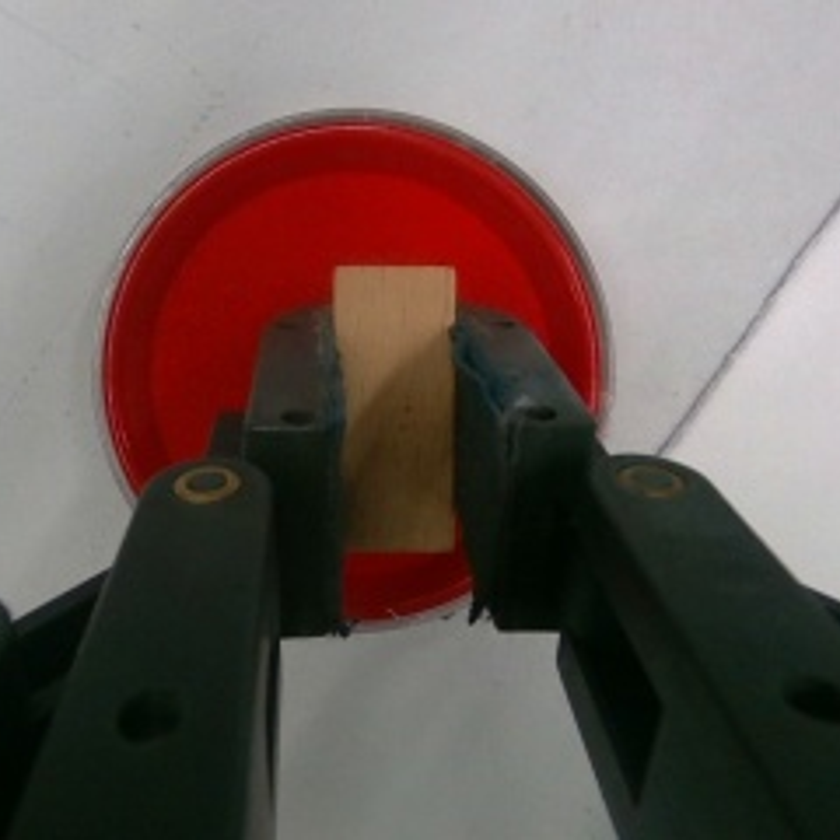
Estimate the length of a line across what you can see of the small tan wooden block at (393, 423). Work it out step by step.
True span ≈ 3.6 cm
Opposite edges: (393, 267), (393, 551)
Span in the image = 551 − 267 = 284 px
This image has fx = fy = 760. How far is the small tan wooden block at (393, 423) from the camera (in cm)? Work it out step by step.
Distance from the camera = focal length × true span ÷ span in the image = 760 × 3.6 ÷ 284 = 9.6 cm
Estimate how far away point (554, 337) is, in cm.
11.5
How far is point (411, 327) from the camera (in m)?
0.094
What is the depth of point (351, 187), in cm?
11.5
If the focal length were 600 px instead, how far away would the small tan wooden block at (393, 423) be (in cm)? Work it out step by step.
Distance from the camera = focal length × true span ÷ span in the image = 600 × 3.6 ÷ 284 = 7.6 cm
